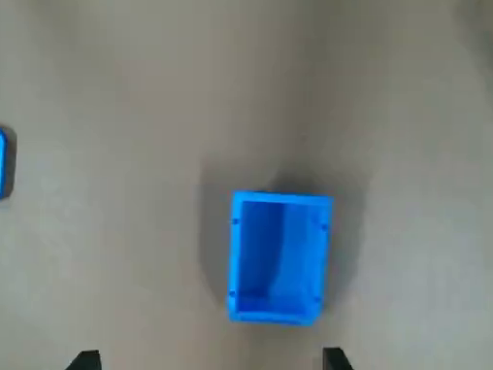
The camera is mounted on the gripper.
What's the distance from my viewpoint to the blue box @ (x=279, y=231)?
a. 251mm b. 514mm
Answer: b
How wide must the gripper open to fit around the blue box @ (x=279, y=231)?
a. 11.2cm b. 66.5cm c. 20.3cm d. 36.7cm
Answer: a
